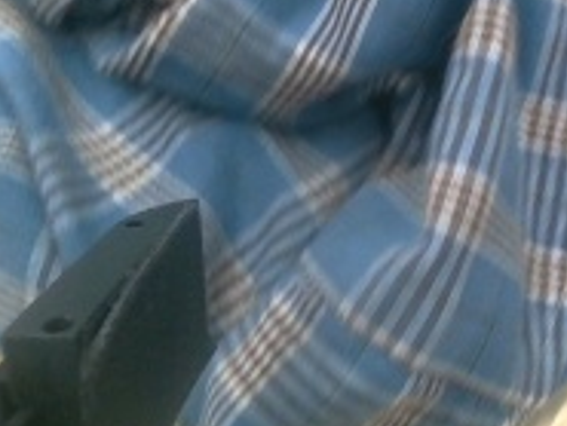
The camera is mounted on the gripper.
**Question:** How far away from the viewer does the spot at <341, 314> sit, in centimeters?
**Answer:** 12.7

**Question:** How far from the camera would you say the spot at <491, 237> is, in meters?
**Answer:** 0.129

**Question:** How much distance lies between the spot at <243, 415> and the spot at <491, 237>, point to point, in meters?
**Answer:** 0.061

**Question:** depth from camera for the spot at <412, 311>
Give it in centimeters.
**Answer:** 12.3

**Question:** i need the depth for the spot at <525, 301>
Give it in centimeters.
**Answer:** 14.3

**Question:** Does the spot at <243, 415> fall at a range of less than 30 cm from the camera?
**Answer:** yes

